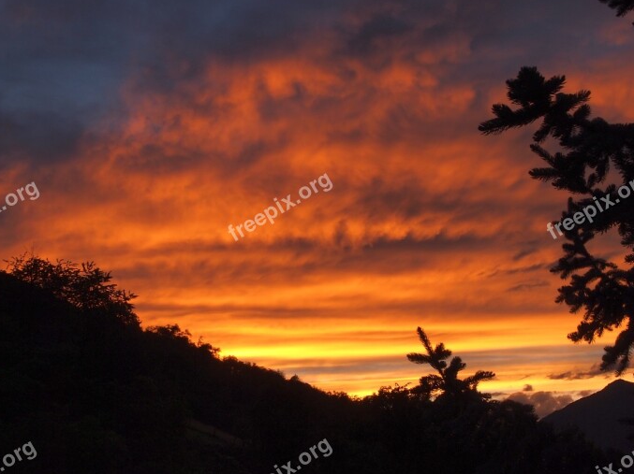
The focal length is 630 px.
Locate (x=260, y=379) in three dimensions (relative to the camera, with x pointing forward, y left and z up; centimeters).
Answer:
(6350, 573, -1447)

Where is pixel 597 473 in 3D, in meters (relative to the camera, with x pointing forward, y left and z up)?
(12.19, -5.42, -4.58)

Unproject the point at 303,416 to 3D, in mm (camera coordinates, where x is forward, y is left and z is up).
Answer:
(25904, 553, -7445)

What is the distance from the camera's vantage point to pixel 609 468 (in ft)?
38.8

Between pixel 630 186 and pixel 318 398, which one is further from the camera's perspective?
pixel 318 398

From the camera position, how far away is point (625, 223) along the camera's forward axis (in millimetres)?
7024

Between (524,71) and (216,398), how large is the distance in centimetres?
4703

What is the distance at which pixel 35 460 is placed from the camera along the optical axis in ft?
67.6

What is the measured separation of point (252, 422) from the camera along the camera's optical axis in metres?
25.9

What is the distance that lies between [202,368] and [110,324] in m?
18.7

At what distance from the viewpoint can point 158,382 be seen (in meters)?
38.6

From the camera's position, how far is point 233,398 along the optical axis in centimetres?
5301

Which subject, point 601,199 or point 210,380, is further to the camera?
point 210,380

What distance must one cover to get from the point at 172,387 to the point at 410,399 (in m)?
17.8

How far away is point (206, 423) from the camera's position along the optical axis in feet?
142

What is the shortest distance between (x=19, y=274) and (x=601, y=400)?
147 ft

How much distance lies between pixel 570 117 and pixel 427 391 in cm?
1141

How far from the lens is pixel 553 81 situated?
5.79 meters

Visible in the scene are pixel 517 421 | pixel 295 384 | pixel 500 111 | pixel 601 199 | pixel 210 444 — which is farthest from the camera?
pixel 295 384

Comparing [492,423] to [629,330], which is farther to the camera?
[492,423]

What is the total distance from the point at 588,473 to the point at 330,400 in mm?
55776

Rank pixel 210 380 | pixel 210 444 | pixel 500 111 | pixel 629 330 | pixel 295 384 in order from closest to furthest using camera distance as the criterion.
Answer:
pixel 500 111 → pixel 629 330 → pixel 210 444 → pixel 295 384 → pixel 210 380

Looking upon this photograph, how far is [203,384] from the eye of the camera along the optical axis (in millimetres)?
52499
